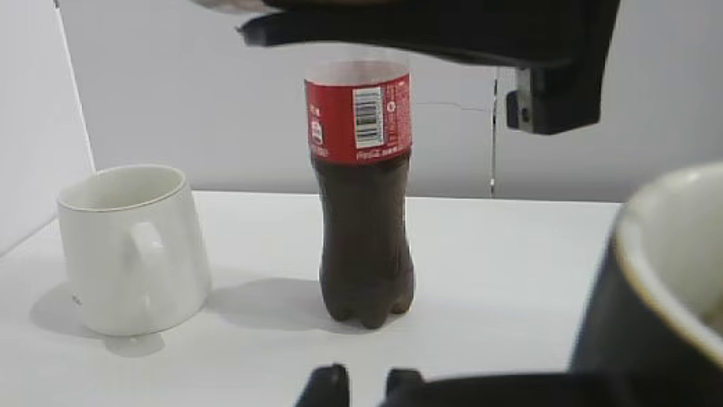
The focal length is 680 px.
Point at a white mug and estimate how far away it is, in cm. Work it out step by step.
Location: (135, 250)
Edges: (66, 262), (201, 238)
Size in the image = sqrt((201 - 66)^2 + (262 - 238)^2) = 137 px
Real size ≈ 8.4 cm
Depth = focal length * real size / size in the image = 680 * 8.4 / 137 = 41.7 cm
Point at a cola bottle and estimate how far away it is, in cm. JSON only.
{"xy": [364, 202], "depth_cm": 40.2}
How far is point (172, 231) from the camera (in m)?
0.430
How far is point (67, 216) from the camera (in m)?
0.417
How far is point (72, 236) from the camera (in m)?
0.419
